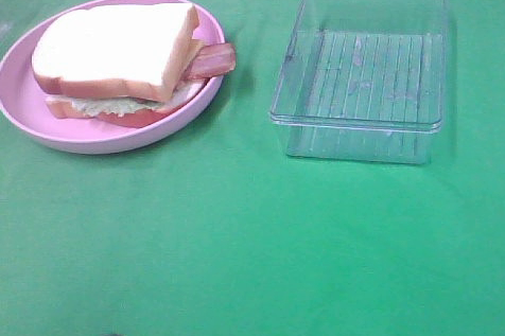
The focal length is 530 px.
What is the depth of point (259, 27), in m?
0.529
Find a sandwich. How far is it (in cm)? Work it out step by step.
Location: (123, 64)
Endpoints: (32, 68), (234, 63)
Apparent size = sqrt((234 - 32)^2 + (68 - 63)^2) = 202 px
Real size ≈ 16.7 cm
Depth = focal length * real size / apparent size = 530 * 16.7 / 202 = 43.8 cm
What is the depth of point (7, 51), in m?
0.536
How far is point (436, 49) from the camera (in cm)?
49.3
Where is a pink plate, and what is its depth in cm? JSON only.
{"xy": [19, 95], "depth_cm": 47.3}
